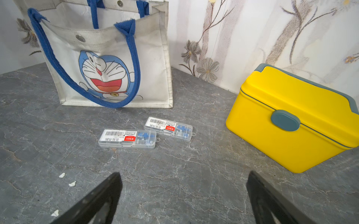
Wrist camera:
How much must you move, and which ways, to put your fingers on the canvas bag at (109, 58)? Roughly is fine. Use a full sentence.

Getting the fingertips onto the canvas bag at (109, 58) requires moving 143 mm left, 61 mm up and 195 mm forward.

